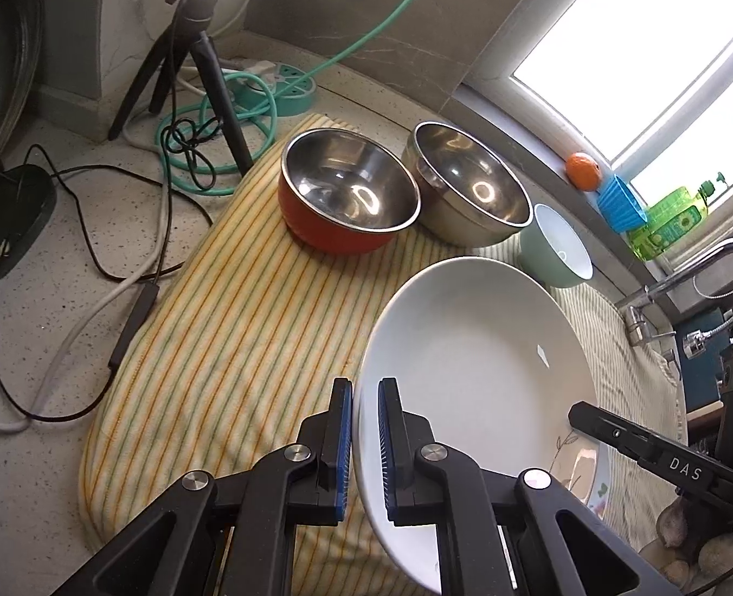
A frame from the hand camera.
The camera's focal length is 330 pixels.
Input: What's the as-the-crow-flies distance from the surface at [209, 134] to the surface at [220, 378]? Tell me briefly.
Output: The surface at [220, 378] lies at a distance from the surface at [209, 134] of about 26.9cm.
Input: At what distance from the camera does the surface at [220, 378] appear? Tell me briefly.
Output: In this image, the depth of the surface at [220, 378] is roughly 19.0cm.
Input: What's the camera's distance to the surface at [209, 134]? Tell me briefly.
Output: The surface at [209, 134] lies at roughly 30.4cm from the camera.
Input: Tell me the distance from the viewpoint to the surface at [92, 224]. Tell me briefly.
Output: From where the picture was taken, the surface at [92, 224] is about 21.6cm away.
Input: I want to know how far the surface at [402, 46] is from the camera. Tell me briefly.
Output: Relative to the camera, the surface at [402, 46] sits at a depth of 38.1cm.
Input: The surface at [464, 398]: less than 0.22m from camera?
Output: Yes.
